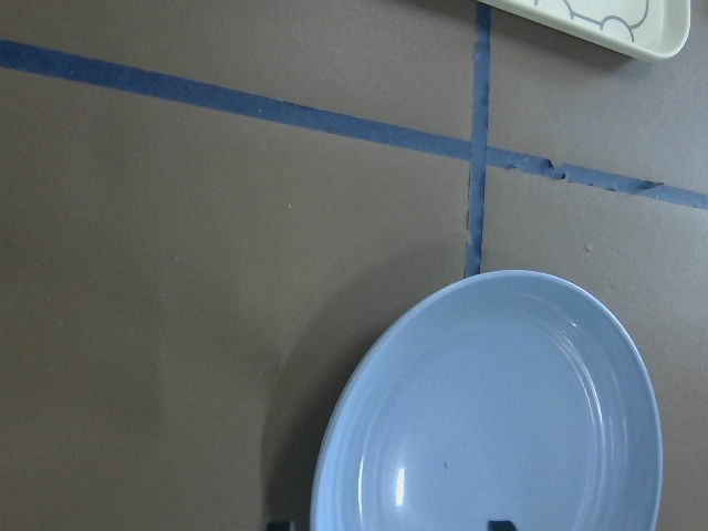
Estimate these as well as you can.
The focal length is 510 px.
How far into the scene is the surface at x=502, y=299, counting from the camera? [centimeters]

25.5 centimeters.

what depth is the surface at x=52, y=282 at
[centimeters]

18.8 centimeters.

What's nearer the camera in this picture, the surface at x=133, y=157 or the surface at x=424, y=264?

The surface at x=133, y=157.

